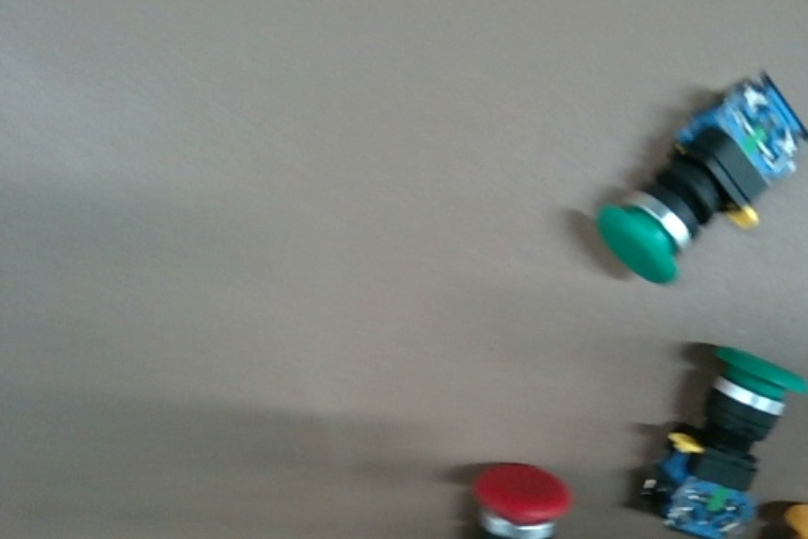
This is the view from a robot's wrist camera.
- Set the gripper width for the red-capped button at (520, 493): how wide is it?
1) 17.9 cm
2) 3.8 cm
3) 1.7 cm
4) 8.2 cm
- 2) 3.8 cm
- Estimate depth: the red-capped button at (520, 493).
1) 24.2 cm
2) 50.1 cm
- 1) 24.2 cm
